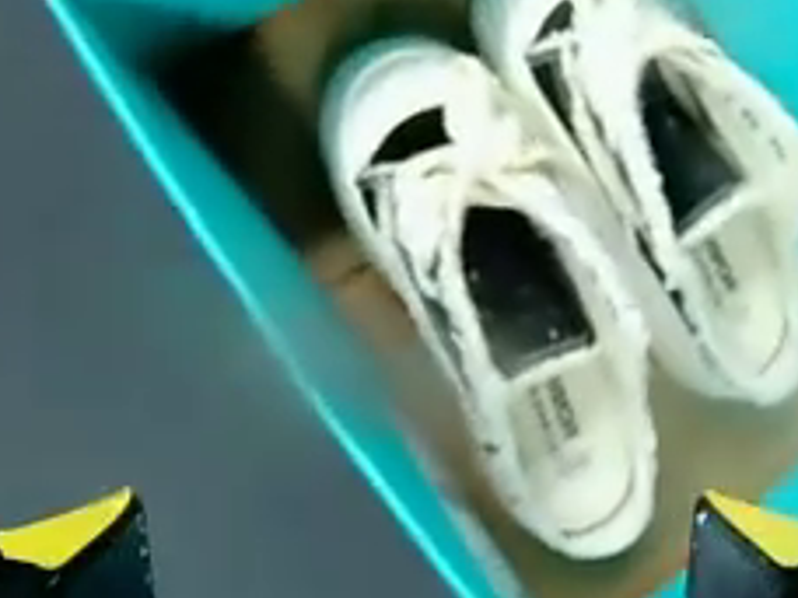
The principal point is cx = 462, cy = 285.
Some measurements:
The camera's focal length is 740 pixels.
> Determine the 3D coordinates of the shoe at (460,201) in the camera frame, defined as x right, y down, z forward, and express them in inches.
(0.5, -0.8, 11.6)
